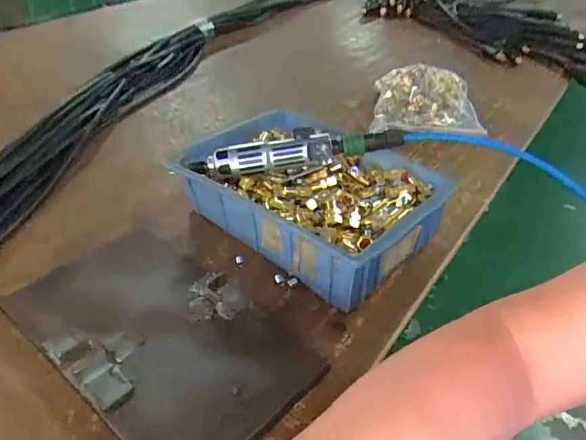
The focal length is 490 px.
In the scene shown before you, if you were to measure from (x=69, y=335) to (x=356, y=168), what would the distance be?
0.37 meters

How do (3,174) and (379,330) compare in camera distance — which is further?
(3,174)

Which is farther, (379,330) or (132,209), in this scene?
(132,209)

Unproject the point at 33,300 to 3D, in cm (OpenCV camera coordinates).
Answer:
(-26.6, 8.2, 50.2)

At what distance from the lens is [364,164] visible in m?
0.64

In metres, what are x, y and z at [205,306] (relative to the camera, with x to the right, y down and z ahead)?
(-0.090, 0.088, 0.503)

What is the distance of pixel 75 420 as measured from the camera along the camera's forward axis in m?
0.42

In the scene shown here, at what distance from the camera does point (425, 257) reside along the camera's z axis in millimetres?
605

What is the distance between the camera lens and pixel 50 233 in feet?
2.01

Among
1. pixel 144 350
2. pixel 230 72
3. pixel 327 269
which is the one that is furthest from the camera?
pixel 230 72

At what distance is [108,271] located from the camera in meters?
0.54

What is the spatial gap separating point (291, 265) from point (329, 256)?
0.253 ft

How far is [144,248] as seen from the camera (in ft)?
1.92

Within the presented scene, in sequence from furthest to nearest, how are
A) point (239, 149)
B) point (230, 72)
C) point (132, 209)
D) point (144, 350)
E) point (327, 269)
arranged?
point (230, 72) → point (132, 209) → point (239, 149) → point (327, 269) → point (144, 350)

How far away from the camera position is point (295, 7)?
1.35 metres

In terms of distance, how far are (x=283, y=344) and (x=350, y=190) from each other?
0.711 ft

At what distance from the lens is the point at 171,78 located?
1.00 metres

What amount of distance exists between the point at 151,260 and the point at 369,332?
0.26 metres

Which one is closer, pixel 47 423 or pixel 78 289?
pixel 47 423

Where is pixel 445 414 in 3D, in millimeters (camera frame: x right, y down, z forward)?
(104, 133, 335)

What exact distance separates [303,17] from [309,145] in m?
0.93

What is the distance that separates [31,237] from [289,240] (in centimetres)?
32.4

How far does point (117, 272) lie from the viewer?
54.4cm
